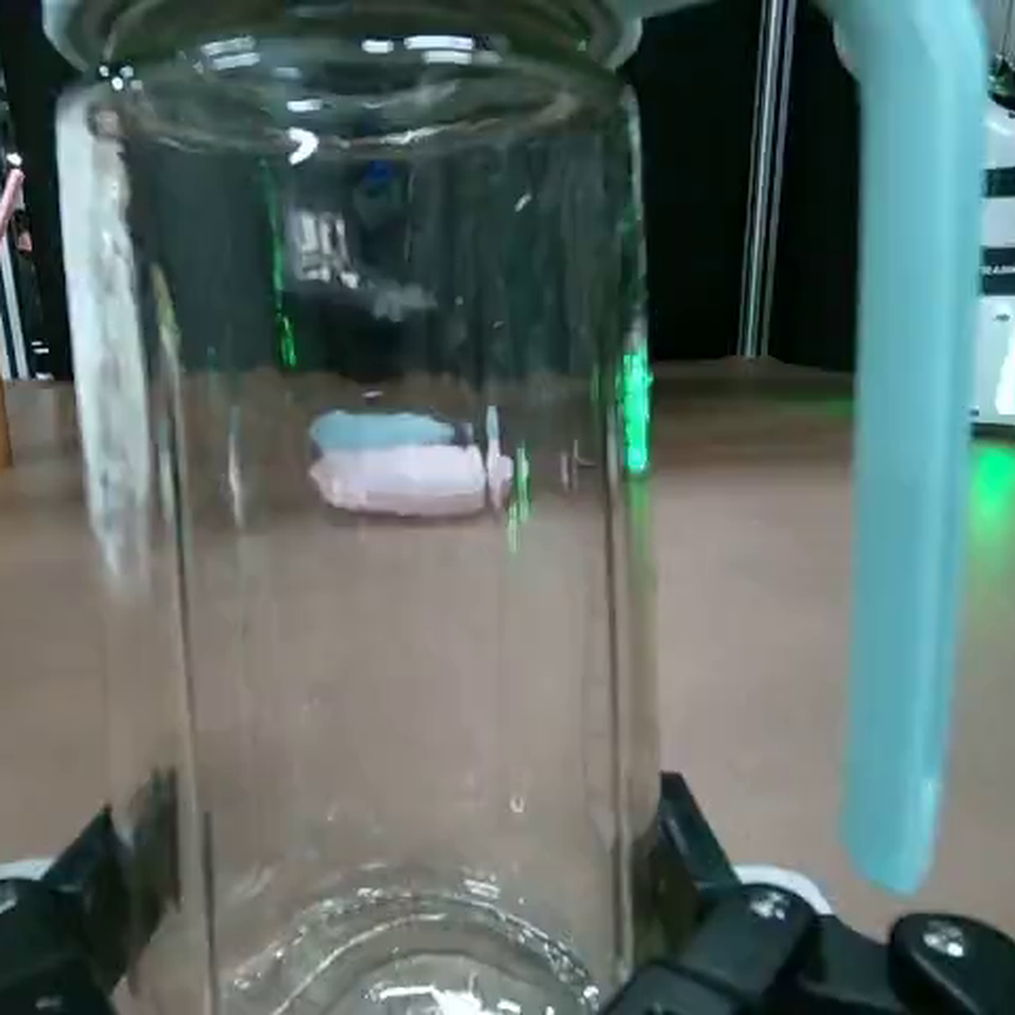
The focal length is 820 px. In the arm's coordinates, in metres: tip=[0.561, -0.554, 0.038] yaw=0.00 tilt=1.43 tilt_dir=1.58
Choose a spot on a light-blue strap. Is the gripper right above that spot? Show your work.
Light-blue strap: at (910, 423)
Where the gripper would land: (424, 954)
Gap right in the picture ≈ 0.059 m
Gap up in the picture ≈ -0.051 m (measured parallel to the ground, though from here the point appears above the landing spot)
Picture right, in the arm's axes = (cos(yaw), sin(yaw)) = (cos(0.00), sin(0.00)) = (1.000, 0.000)
Picture up, in the arm's axes = (-sin(yaw), cos(yaw)) = (0.000, 1.000)
Move = gap right × picture right + gap up × picture up = 0.059 × (1.000, 0.000) + (-0.051) × (0.000, 1.000) = (0.059, -0.051) m
Goal = tip + move = (0.561, -0.554) + (0.059, -0.051) = (0.620, -0.605) m
Length of the move = √(0.059² + (-0.051)²) = 0.078 m
Lined up (within 0.02 m)? 0.078 ≥ 0.02, so no
